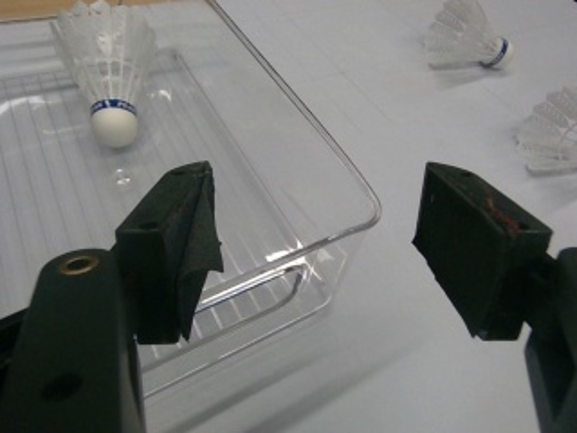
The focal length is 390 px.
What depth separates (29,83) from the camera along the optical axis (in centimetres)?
27.9

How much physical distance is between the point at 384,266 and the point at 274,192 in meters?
0.081

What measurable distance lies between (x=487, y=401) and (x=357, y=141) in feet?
0.598

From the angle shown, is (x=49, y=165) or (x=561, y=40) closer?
(x=49, y=165)

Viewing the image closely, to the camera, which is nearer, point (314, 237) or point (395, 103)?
point (314, 237)

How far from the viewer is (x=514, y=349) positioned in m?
0.205

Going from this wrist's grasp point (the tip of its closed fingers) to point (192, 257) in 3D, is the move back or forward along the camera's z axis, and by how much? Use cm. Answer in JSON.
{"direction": "back", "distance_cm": 1.9}

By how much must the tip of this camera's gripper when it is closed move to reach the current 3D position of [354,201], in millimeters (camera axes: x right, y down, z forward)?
(35, -5, 145)

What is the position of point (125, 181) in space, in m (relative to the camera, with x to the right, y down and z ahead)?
(-0.098, -0.021, 0.238)

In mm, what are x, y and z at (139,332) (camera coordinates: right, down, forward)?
(-31, 25, 83)

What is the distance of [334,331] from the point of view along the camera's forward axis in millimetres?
197

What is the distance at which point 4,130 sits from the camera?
0.250 m

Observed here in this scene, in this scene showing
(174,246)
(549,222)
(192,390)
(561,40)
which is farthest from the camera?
(561,40)

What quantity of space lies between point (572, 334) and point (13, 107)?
31.9 centimetres

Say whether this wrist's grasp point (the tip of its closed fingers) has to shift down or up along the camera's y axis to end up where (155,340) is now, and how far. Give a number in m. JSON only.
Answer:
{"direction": "down", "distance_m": 0.031}

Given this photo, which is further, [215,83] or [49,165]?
[215,83]

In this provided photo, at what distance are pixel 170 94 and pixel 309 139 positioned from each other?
0.356 ft

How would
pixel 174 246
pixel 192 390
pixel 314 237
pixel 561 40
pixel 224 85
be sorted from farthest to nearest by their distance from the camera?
pixel 561 40 → pixel 224 85 → pixel 314 237 → pixel 192 390 → pixel 174 246

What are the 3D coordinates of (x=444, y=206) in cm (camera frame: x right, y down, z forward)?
(3.9, -0.2, 9.7)

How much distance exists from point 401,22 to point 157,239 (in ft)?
1.378

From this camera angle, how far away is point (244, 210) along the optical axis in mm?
236

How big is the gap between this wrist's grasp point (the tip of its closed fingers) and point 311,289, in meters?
0.112

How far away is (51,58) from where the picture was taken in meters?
0.300

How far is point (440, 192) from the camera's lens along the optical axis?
9.8 cm

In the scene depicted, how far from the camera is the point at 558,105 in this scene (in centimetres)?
29.0

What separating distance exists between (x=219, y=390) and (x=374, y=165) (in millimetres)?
177

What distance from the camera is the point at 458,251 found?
0.091 m
